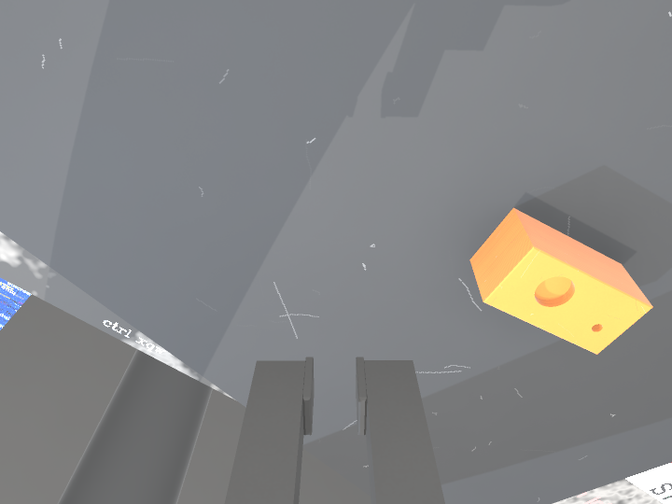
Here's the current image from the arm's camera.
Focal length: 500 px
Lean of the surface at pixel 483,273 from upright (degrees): 0
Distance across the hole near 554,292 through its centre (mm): 16
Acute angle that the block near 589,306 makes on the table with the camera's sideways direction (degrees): 27
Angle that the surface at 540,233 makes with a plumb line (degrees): 0
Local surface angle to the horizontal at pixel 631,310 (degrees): 0
